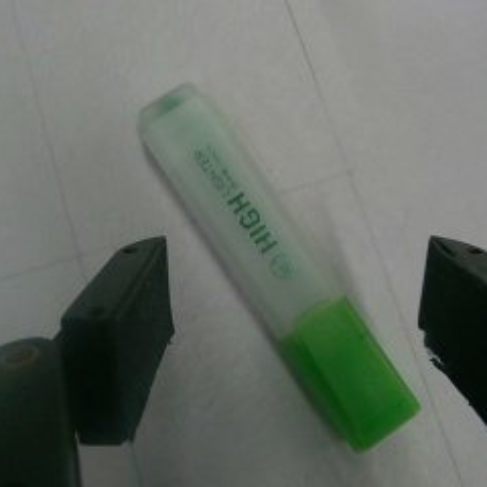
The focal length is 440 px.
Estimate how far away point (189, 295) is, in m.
0.141
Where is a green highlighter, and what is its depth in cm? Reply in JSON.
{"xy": [274, 266], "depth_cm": 12.8}
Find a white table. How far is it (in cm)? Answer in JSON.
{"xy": [485, 122], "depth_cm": 15.0}
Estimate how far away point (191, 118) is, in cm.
13.1
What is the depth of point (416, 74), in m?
0.151
